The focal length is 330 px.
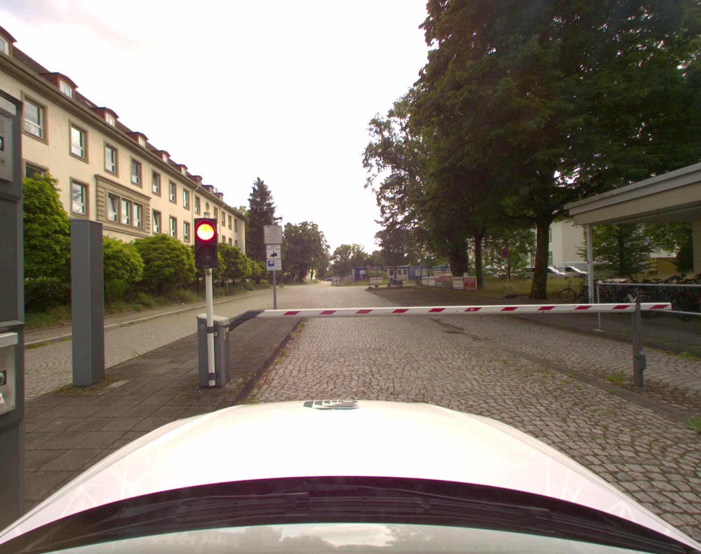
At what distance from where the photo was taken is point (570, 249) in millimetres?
52237

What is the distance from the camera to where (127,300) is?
19425 mm

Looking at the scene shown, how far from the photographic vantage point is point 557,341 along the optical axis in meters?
8.09

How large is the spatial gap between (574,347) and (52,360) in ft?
36.3

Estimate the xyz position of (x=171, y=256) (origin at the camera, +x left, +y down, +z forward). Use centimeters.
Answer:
(1095, -121, 1942)

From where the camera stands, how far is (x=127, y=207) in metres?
24.1

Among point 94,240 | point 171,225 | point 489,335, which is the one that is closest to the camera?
point 489,335

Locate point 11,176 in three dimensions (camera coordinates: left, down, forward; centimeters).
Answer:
(151, -44, 136)

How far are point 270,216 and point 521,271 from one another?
1474 inches

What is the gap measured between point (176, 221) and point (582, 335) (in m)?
33.3

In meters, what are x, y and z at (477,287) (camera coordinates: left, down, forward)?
(-9.43, 0.78, 25.89)

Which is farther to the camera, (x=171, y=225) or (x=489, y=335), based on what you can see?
(x=171, y=225)

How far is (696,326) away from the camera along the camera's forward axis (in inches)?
337

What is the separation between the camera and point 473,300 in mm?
19683

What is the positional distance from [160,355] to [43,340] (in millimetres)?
6496

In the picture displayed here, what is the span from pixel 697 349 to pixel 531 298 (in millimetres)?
11313

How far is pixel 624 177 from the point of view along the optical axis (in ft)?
50.3

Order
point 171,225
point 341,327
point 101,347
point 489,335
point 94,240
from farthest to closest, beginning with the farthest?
point 171,225 > point 94,240 > point 341,327 > point 489,335 > point 101,347

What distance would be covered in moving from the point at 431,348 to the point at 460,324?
465 cm

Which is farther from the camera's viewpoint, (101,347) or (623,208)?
(623,208)

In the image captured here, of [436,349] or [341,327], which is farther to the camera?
[341,327]

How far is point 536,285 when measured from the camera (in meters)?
17.3

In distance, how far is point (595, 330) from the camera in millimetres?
8685
